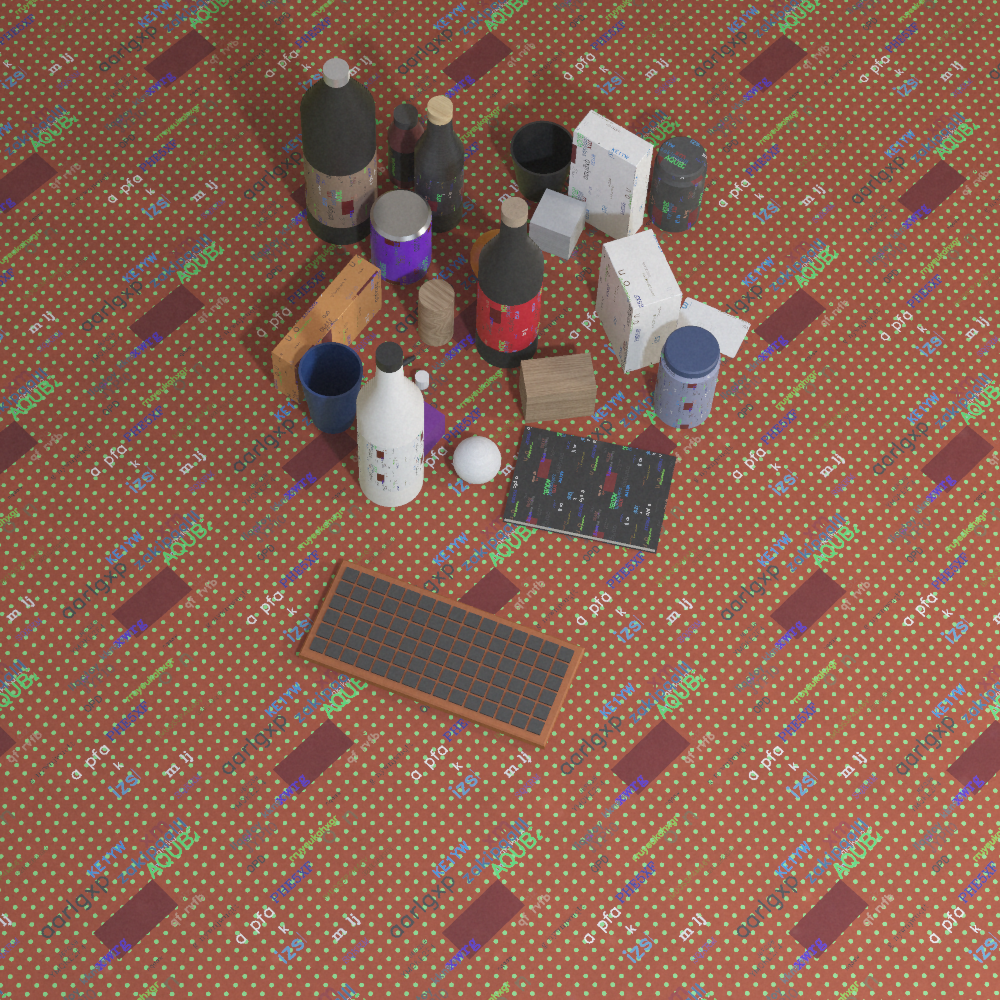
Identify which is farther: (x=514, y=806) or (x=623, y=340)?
(x=623, y=340)

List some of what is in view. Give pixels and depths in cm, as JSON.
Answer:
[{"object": "book", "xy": [590, 489], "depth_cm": 324.2}, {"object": "bottle", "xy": [339, 155], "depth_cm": 321.6}]

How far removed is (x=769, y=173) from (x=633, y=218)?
0.21 meters

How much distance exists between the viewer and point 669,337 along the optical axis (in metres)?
3.19

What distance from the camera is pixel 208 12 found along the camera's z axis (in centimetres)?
354.5

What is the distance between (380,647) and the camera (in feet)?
10.31

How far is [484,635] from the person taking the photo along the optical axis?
3.15 metres

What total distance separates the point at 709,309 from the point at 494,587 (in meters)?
0.46

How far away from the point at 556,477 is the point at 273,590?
36.0 cm

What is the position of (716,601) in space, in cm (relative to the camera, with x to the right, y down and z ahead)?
(25.2, 11.8, 319.5)

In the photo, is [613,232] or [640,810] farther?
[613,232]

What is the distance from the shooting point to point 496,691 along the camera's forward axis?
311.9 centimetres

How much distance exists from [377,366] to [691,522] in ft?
1.53

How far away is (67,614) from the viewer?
3.17 meters

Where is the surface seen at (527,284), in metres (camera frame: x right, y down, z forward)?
(0.032, -0.248, 3.158)

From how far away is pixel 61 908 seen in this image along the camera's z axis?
3009 mm

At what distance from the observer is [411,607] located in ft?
10.38
